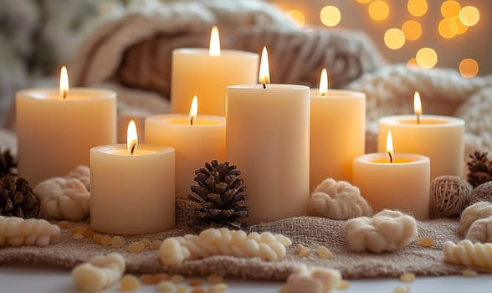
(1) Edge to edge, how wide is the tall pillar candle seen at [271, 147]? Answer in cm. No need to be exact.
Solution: ~7cm
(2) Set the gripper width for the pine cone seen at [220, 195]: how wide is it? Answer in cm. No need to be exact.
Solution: ~5cm
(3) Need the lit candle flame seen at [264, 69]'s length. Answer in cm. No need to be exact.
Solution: ~4cm
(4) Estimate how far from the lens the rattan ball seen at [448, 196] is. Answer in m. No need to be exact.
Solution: ~1.06m
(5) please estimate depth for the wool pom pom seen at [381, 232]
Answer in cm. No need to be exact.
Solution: ~94cm
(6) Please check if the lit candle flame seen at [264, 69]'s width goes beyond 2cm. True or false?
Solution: false
